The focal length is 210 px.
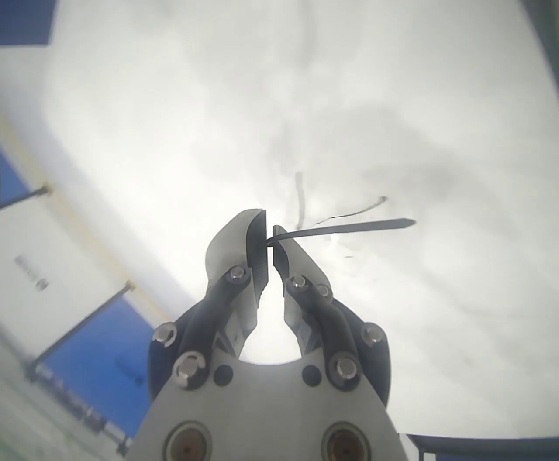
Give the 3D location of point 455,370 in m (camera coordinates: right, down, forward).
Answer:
(0.266, 0.202, 0.278)

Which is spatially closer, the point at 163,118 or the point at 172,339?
the point at 172,339

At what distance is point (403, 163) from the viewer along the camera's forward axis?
18.6 cm

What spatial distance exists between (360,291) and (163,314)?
2.929 m

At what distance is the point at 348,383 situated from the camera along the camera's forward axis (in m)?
0.055

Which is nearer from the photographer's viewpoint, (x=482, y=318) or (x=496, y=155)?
(x=496, y=155)

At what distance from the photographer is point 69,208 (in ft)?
7.574

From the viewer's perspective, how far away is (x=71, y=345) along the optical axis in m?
2.014

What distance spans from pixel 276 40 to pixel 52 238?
3253mm

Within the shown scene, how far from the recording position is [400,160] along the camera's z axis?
18.6cm

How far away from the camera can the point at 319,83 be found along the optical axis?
0.598 ft

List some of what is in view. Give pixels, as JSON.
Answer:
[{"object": "black zip tie", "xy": [349, 227]}]

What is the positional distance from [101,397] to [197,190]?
3014 millimetres

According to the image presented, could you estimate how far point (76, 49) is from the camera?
26.8 cm

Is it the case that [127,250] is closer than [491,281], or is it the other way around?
[491,281]

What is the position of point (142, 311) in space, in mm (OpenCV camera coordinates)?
(-1668, 1050, 2639)

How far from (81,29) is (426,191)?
0.474 meters

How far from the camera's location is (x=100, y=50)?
254 millimetres
